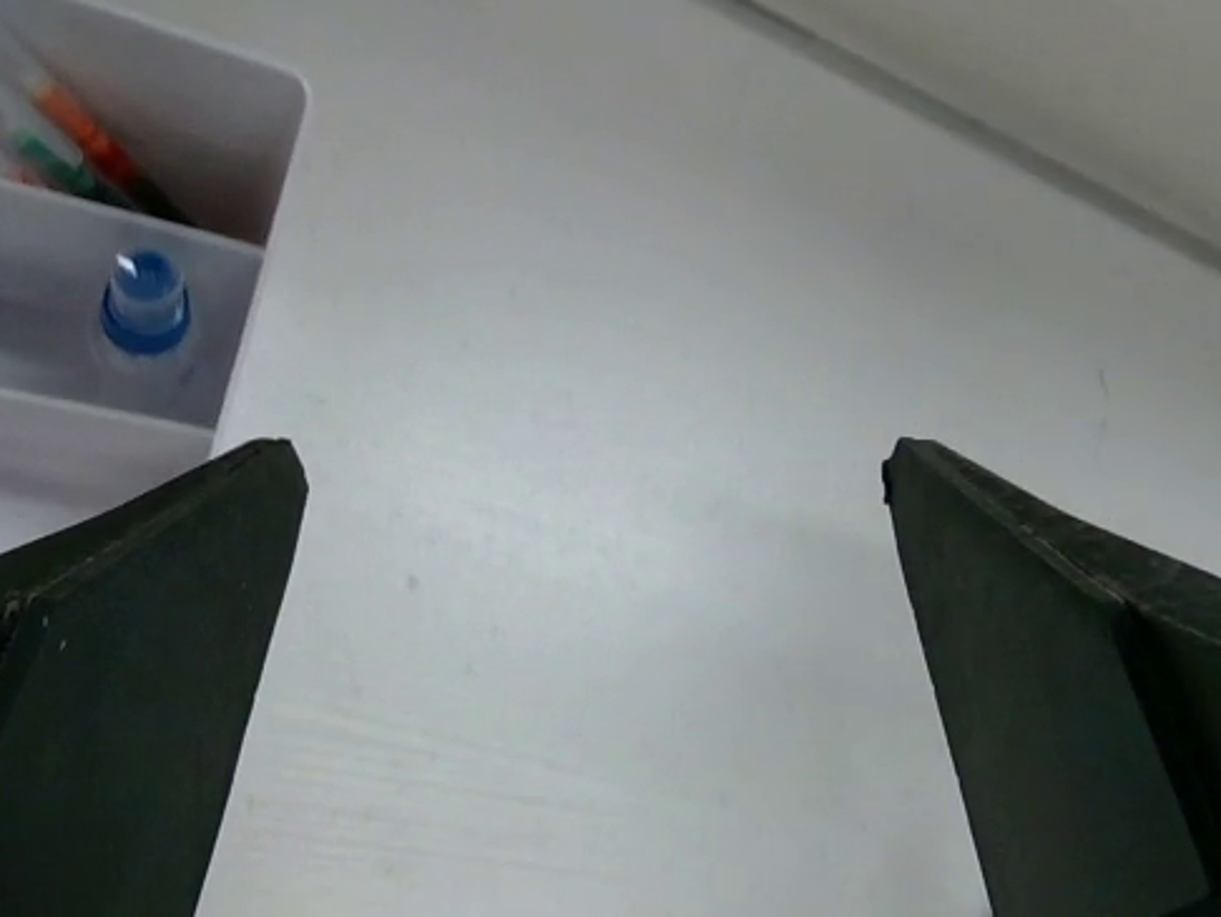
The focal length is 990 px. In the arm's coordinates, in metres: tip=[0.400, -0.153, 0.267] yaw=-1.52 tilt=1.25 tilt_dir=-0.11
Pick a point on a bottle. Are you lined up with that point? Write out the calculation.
Bottle: pixel (141, 327)
Spot straight below the gripper: (315, 594)
Error right in the picture ≈ -0.069 m
Error up in the picture ≈ 0.060 m
Picture right, in the arm's axes = (cos(yaw), sin(yaw)) = (cos(-1.52), sin(-1.52)) = (0.051, -0.999)
Picture up, in the arm's axes = (-sin(yaw), cos(yaw)) = (0.999, 0.051)
Move = error right * picture right + error up * picture up = -0.069 * (0.051, -0.999) + 0.060 * (0.999, 0.051) = (0.056, 0.072) m
Goal = tip + move = (0.400, -0.153) + (0.056, 0.072) = (0.456, -0.081) m
Length of the move = sqrt(0.056^2 + 0.072^2) = 0.091 m
Lined up (within 0.02 m)? 0.091 >= 0.02, so no
